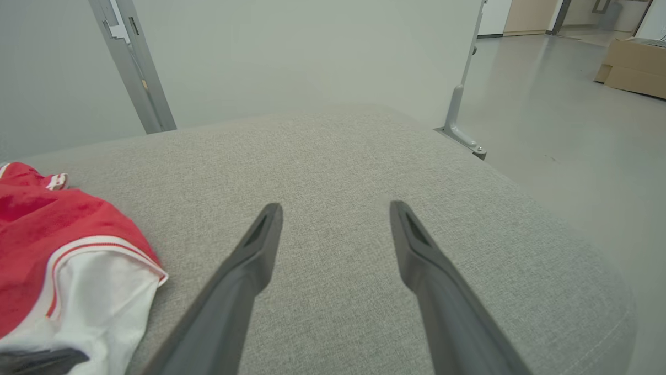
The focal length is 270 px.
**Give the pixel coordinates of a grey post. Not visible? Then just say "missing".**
<133, 68>

